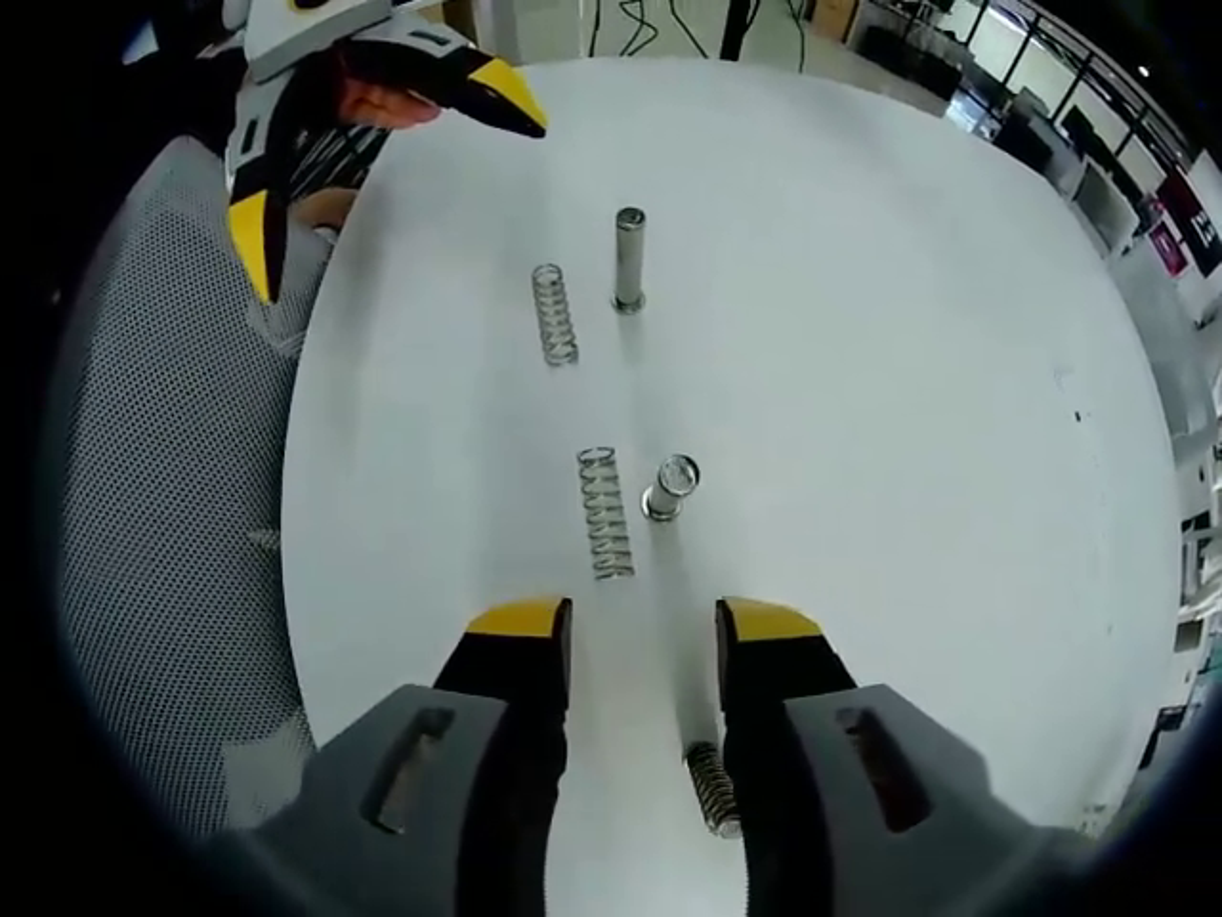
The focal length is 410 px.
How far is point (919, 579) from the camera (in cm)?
15.8
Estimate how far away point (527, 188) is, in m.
0.241
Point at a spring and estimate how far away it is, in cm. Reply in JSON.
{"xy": [596, 463], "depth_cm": 17.4}
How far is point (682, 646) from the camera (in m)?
0.147
